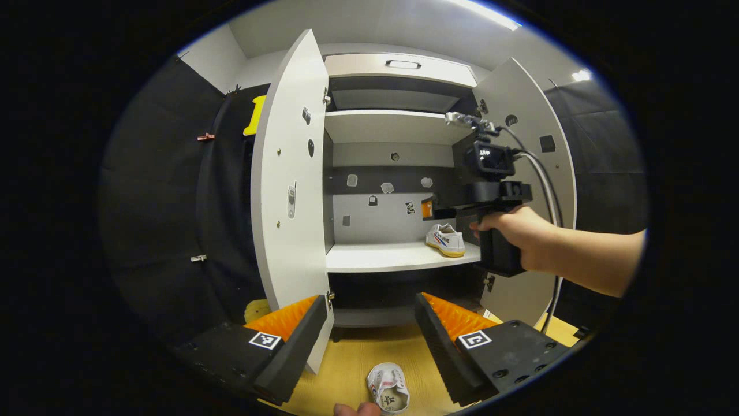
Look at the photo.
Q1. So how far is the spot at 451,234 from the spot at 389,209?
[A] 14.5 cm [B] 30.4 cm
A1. [B]

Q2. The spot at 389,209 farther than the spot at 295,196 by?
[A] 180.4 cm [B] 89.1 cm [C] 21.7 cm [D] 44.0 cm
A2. [D]

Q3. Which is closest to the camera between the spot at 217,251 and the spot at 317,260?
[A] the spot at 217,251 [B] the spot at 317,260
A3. [B]

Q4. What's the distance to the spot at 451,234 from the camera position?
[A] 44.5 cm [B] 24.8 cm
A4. [A]

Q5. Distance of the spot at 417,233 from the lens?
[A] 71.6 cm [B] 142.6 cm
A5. [A]

